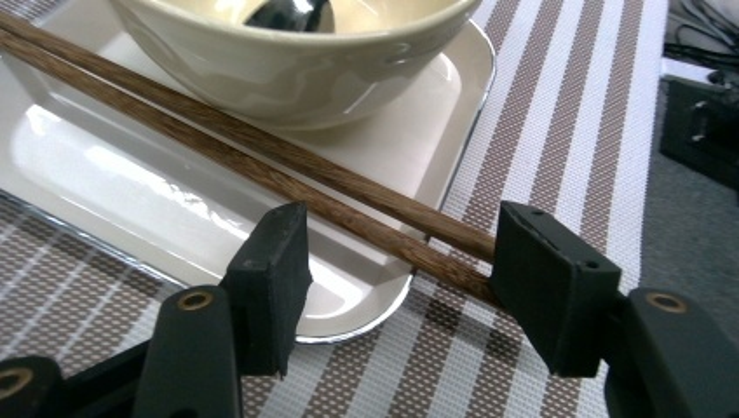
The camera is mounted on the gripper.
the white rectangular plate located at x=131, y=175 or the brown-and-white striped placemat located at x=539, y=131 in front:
the white rectangular plate
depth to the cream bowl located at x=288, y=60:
84 mm
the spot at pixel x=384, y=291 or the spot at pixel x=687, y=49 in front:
the spot at pixel x=384, y=291
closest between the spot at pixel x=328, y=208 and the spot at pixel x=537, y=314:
the spot at pixel x=537, y=314
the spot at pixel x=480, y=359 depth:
123 mm
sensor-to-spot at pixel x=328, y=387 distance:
114 mm
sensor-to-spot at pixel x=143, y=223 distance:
124 mm
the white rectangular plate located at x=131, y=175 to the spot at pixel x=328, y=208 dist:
72 mm
